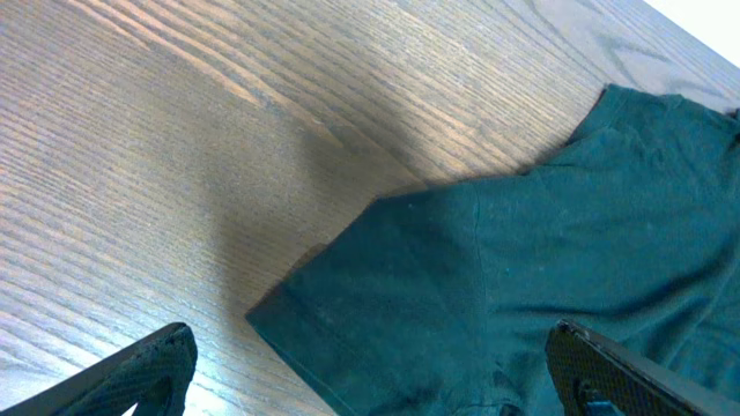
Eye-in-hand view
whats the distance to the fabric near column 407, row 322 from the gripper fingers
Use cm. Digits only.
15.7
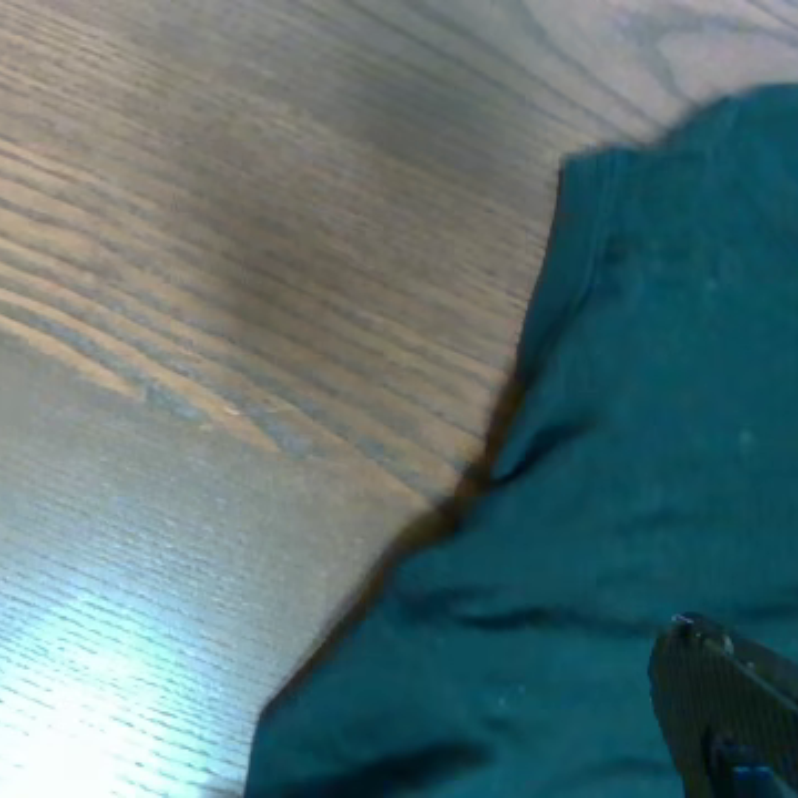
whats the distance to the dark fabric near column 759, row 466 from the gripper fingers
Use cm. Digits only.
30.8
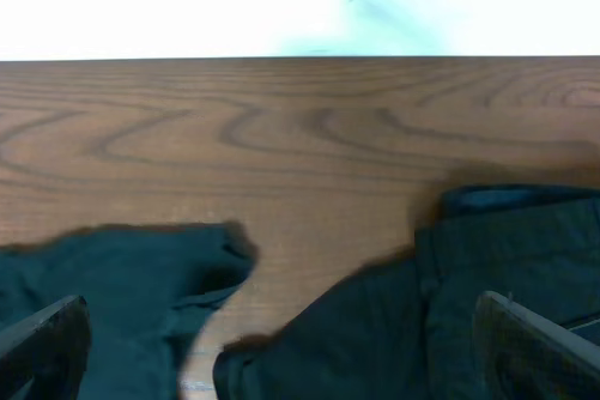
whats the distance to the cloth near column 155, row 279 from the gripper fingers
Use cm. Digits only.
29.8
